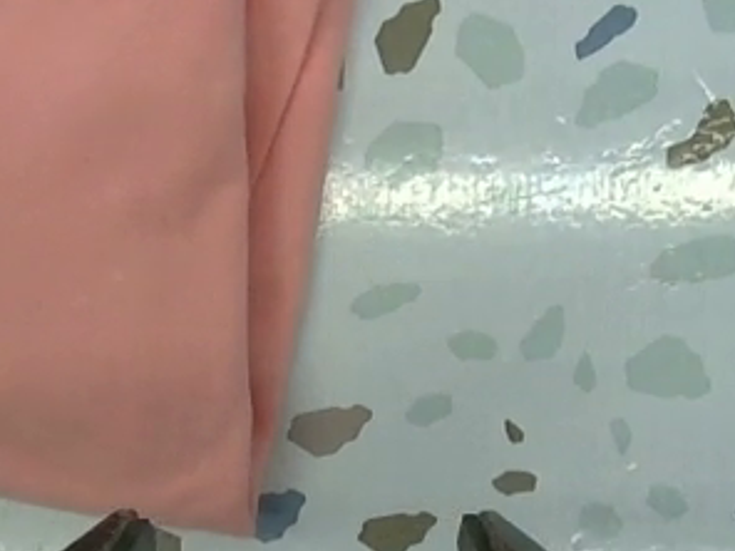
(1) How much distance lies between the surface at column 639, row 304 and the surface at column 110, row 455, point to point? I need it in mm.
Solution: roughly 129 mm
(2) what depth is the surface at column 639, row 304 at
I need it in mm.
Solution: roughly 238 mm
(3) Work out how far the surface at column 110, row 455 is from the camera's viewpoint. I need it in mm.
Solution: roughly 217 mm
